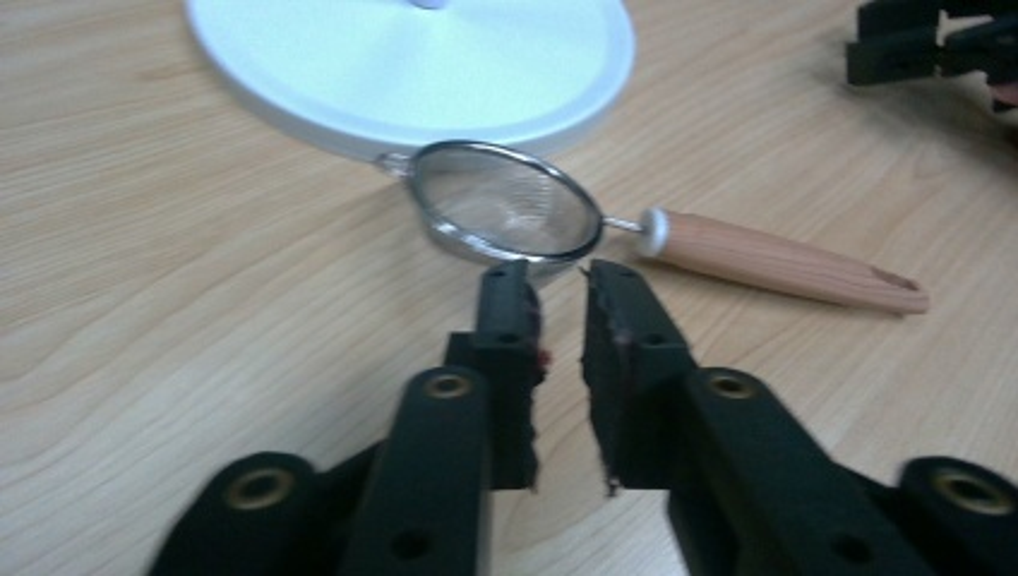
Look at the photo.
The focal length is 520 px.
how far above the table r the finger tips 6.6 centimetres
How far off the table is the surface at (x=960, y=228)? 0.0 centimetres
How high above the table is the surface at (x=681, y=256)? 1.9 centimetres
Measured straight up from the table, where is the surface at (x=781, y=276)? 1.7 centimetres
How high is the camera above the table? 15.8 centimetres
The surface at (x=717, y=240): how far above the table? 2.4 centimetres
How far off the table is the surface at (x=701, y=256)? 2.0 centimetres
